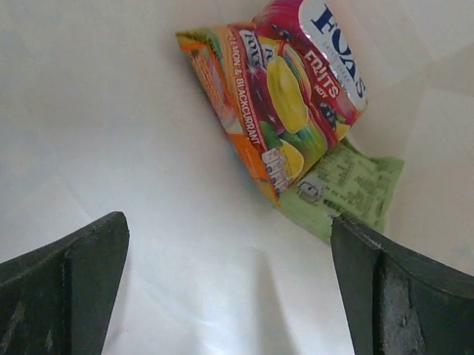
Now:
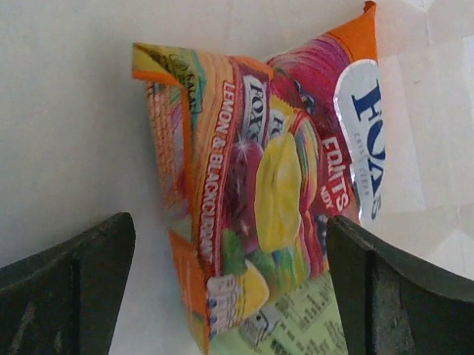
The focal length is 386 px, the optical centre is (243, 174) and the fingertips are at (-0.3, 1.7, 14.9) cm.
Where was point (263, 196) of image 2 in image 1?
[276, 97]
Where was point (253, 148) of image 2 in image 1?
[259, 70]
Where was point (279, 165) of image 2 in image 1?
[279, 77]
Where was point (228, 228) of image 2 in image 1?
[261, 120]
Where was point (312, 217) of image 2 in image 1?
[315, 105]
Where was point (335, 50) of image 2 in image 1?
out of view
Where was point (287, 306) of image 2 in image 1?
[326, 175]
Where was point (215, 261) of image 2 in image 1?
[261, 142]
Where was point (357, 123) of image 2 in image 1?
[321, 36]
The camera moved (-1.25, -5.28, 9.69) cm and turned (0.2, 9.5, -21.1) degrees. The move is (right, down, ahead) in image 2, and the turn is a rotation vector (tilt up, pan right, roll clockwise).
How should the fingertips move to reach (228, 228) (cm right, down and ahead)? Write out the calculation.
In image 1: (261, 120)
Lens distortion: small
Without the rotation = (261, 120) rotated by (-0.2, -9.5, 21.1) degrees = (216, 120)
Disparity in y = 120 - 228 = -108 px
Pixels from centre = 120 - 174 = -54 px
Depth = (focal length * move down - pixels from centre * move ahead) / disparity = (386 * (-5.28) - (-54) * 9.69) / (-108) = (-2038.08 - (-523.26)) / (-108) = -1514.82 / (-108) = 14.0 cm
Right of the camera = (x - centre x) * depth / focal length = (228 - 243) * 14.0 / 386 = -0.5 cm
Down from the camera = (y - centre y) * depth / focal length = (228 - 174) * 14.0 / 386 = 2.0 cm
From the fingertips = (right, down, depth) - fingertips = (-0.5, 2.0, 14.0) - (-0.3, 1.7, 14.9) = (-0.2, 0.3, -0.9) cm
Is that point where the fingertips would close? yes
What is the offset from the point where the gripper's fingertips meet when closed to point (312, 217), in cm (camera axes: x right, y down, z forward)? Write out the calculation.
In image 1: (315, 105)
Lens distortion: small
Without the rotation = (315, 105) rotated by (-0.2, -9.5, 21.1) degrees = (271, 126)
Disparity in y = 126 - 217 = -91 px
Pixels from centre = 126 - 174 = -48 px
Depth = (focal length * move down - pixels from centre * move ahead) / disparity = (386 * (-5.28) - (-48) * 9.69) / (-91) = (-2038.08 - (-465.12)) / (-91) = -1572.96 / (-91) = 17.3 cm
Right of the camera = (x - centre x) * depth / focal length = (312 - 243) * 17.3 / 386 = 3.1 cm
Down from the camera = (y - centre y) * depth / focal length = (217 - 174) * 17.3 / 386 = 1.9 cm
From the fingertips = (right, down, depth) - fingertips = (3.1, 1.9, 17.3) - (-0.3, 1.7, 14.9) = (3.4, 0.2, 2.4) cm
Is that point where the fingertips would close? no
